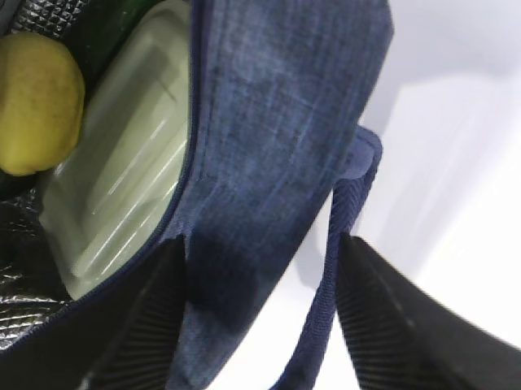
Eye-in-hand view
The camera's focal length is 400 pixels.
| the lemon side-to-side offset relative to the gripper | left: 3.8 inches |
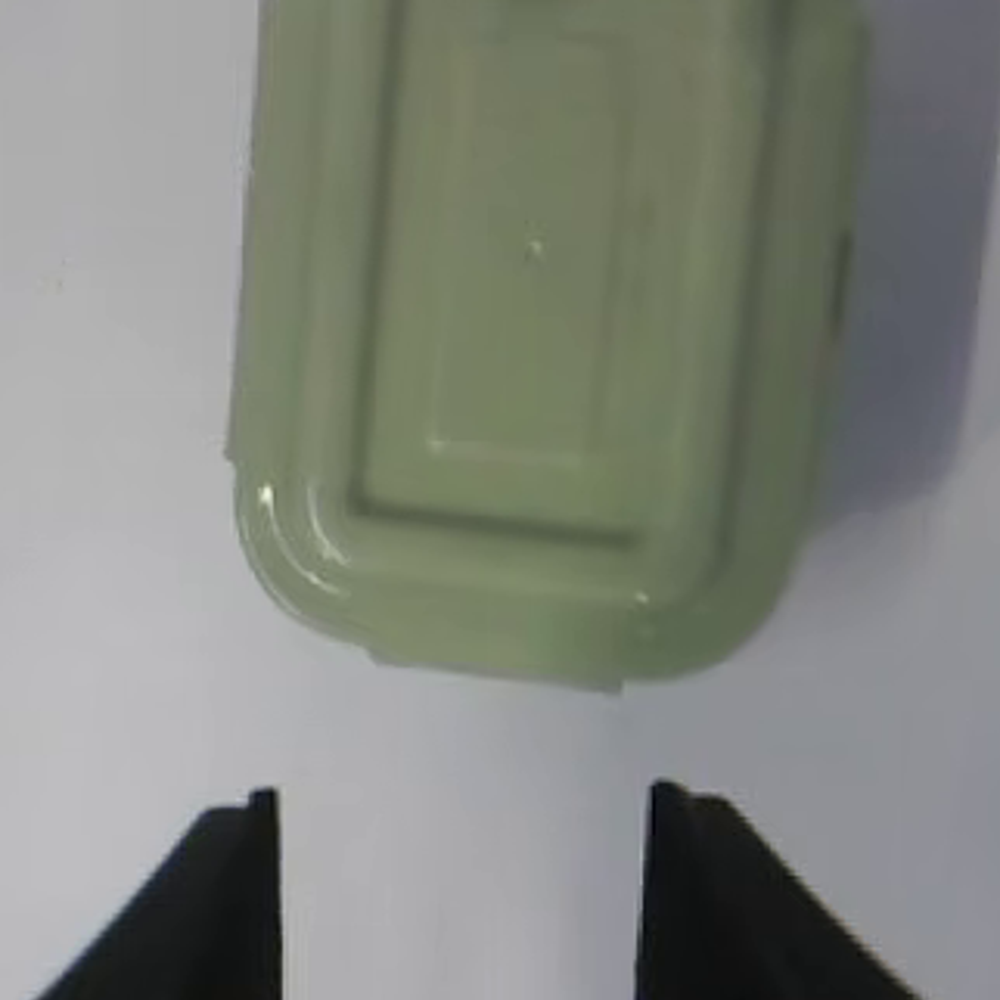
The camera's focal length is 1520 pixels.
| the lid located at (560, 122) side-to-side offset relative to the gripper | right: 0.8 inches |
